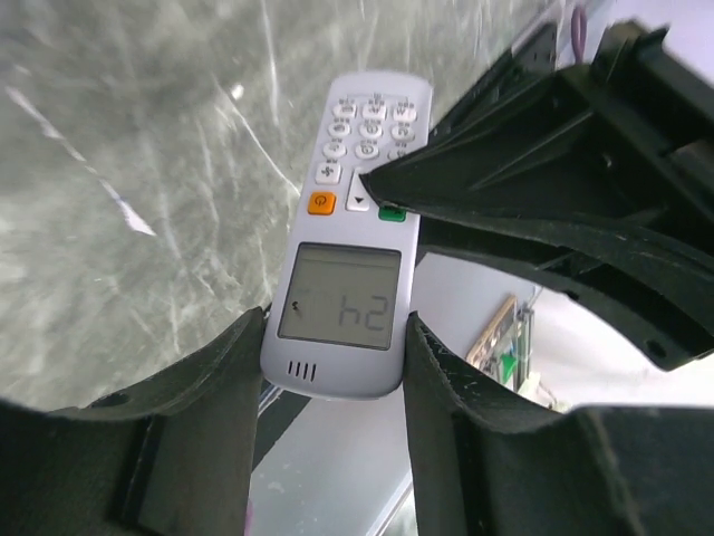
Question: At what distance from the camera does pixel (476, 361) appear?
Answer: 27.5in

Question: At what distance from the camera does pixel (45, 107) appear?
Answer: 7.0in

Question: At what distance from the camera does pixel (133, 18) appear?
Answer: 7.4in

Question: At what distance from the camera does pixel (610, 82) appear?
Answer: 5.7in

